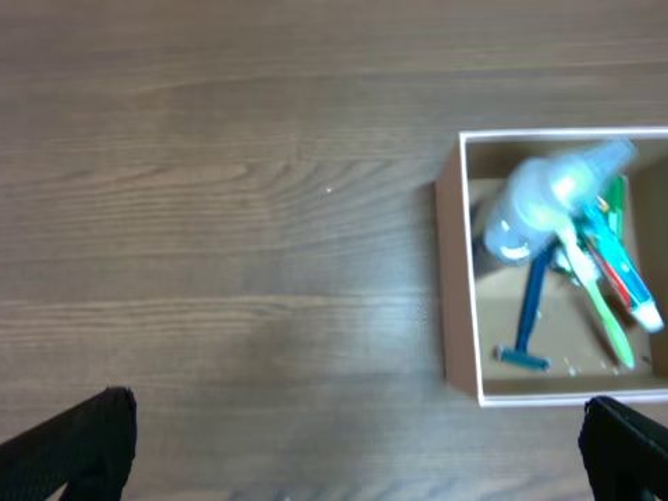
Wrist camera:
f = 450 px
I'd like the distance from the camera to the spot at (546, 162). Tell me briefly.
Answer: Close to 26.1 centimeters.
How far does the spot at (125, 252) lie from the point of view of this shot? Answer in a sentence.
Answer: Its depth is about 42.1 centimeters.
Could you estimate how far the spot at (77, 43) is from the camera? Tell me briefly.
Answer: Around 46.0 centimeters.
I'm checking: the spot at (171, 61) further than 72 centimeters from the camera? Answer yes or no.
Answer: No
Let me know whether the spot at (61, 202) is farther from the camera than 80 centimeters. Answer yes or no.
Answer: No
